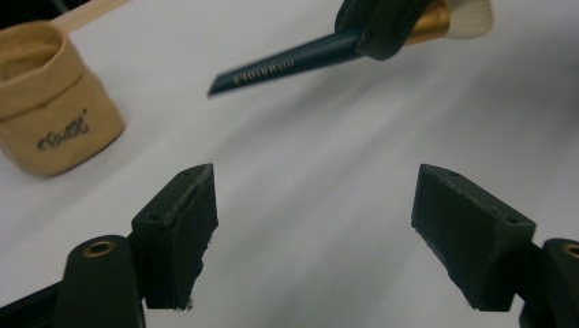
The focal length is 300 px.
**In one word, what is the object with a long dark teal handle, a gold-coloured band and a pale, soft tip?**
Brush

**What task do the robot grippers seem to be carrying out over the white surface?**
A second gripper is holding up a brush, seemingly to pass it over or move it.

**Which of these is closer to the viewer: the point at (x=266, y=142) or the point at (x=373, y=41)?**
point at (x=373, y=41)

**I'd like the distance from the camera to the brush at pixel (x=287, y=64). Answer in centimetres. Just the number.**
15.3

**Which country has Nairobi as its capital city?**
Kenya

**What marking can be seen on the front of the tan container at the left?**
Dark, script-like lettering

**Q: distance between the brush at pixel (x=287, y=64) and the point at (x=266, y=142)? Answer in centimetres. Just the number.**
8.8

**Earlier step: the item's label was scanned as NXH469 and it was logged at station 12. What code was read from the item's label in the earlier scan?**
NXH469

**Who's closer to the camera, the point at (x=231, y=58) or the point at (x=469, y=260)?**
point at (x=469, y=260)

